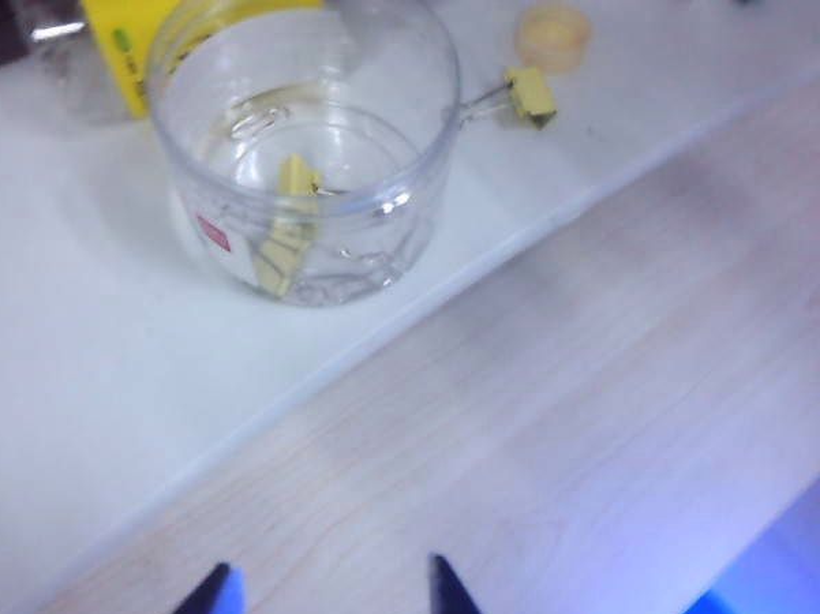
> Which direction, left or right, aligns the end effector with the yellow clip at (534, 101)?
Pretty sure it's right.
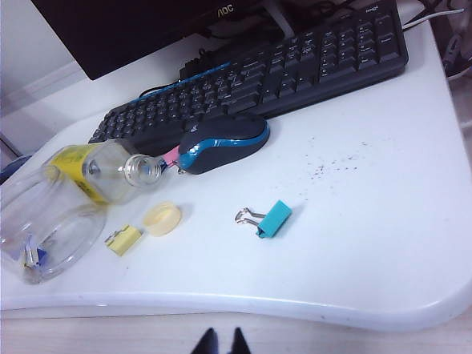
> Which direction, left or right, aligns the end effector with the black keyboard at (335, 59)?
Pretty sure it's right.
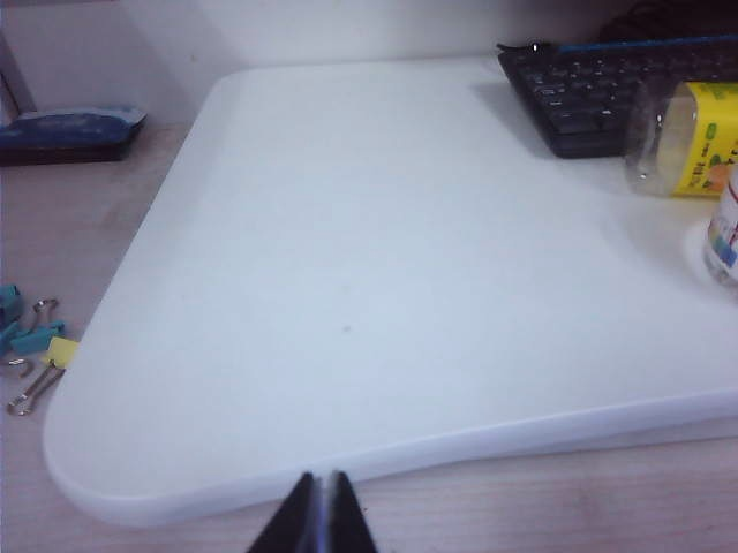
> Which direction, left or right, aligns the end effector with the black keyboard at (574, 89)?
Pretty sure it's right.
